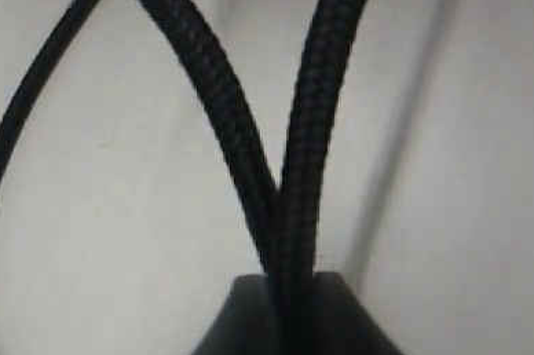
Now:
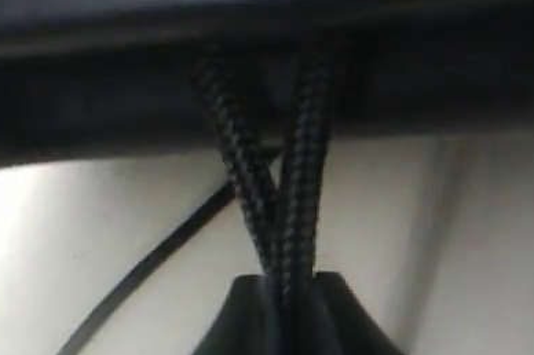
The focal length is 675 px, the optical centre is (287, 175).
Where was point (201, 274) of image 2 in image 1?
[134, 24]
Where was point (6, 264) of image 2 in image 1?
out of view
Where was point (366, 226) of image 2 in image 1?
out of view
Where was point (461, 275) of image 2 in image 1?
[417, 5]
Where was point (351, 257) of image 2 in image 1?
out of view
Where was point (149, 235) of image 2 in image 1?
out of view
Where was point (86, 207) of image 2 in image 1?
out of view
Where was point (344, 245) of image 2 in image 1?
out of view
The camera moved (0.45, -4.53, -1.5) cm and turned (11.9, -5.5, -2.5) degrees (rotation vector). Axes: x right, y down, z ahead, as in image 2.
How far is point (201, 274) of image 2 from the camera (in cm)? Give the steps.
Match in image 1: (134, 24)
Lens distortion: small
Corrected for the turn = (134, 24) rotated by (-11.9, 5.5, 2.5) degrees = (207, 163)
Disparity in y = 163 - 274 = -111 px
Pixels from centre = 163 - 175 = -12 px
Depth = (focal length * move down - pixels from centre * move ahead) / disparity = (675 * (-4.53) - (-12) * (-1.5)) / (-111) = (-3057.75 - 18) / (-111) = -3075.75 / (-111) = 27.7 cm
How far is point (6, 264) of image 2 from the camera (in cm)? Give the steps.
Match in image 1: out of view, so can't triangulate
Depth by eye ≈ 30.8 cm
